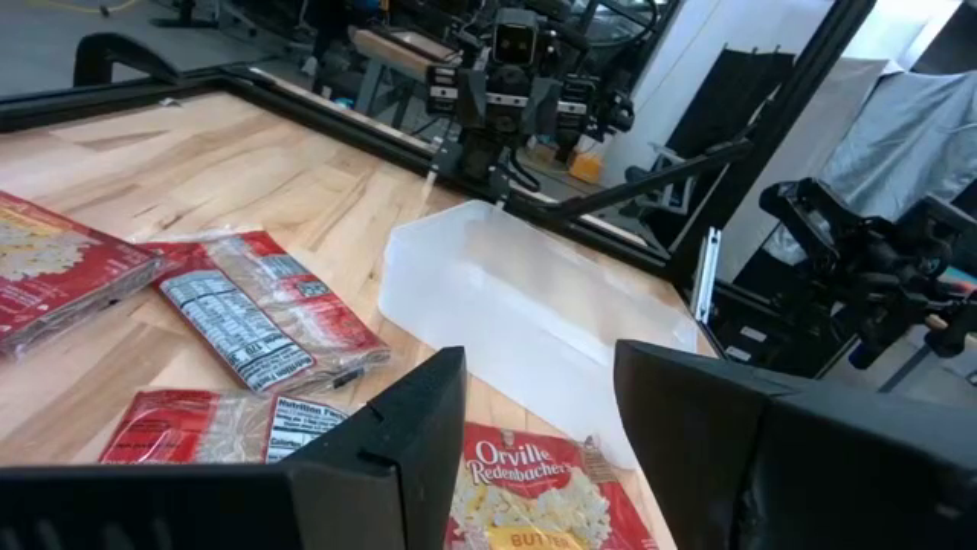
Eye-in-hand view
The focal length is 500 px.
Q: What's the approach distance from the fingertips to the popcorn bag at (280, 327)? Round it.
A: 8 in
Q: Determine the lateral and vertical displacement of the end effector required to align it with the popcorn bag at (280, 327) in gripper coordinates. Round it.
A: left 6 in / down 4 in
